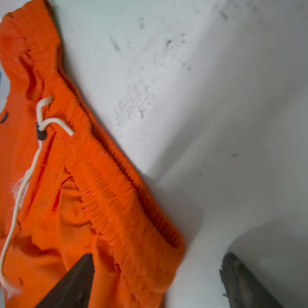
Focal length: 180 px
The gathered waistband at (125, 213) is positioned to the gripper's left.
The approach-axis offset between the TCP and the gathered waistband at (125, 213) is 3.7cm.
